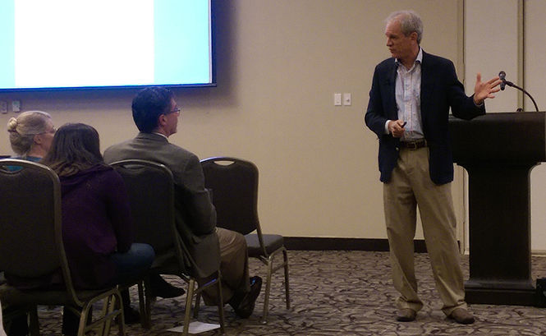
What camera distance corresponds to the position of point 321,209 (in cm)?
625

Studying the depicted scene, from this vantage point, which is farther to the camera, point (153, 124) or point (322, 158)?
point (322, 158)

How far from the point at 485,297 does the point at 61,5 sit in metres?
4.51

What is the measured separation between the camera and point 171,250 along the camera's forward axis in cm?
318

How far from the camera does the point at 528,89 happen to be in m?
5.80

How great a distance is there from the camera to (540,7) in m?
5.76

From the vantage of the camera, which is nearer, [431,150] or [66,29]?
[431,150]

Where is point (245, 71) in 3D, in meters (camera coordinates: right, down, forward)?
(-0.25, -0.85, 6.30)

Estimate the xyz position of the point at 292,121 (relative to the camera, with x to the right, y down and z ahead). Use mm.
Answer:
(172, -409, 6258)

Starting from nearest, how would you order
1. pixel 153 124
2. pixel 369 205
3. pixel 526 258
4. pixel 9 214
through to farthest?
pixel 9 214 < pixel 153 124 < pixel 526 258 < pixel 369 205

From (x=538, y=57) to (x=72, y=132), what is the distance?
13.9 feet

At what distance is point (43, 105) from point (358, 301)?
3.92 metres

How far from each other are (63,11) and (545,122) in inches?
175

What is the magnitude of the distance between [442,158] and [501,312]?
3.08 feet

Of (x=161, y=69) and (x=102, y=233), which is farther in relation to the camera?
(x=161, y=69)

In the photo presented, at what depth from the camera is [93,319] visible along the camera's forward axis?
3.73 metres

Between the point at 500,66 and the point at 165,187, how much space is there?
368cm

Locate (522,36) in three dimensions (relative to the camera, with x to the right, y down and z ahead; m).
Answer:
(2.02, -1.06, 5.79)

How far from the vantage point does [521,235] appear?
392 centimetres

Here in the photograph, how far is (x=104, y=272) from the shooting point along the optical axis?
2.62 metres

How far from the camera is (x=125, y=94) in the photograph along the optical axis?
6.51m

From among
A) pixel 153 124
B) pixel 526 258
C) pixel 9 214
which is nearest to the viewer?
pixel 9 214

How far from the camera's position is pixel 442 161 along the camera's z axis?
3467 mm
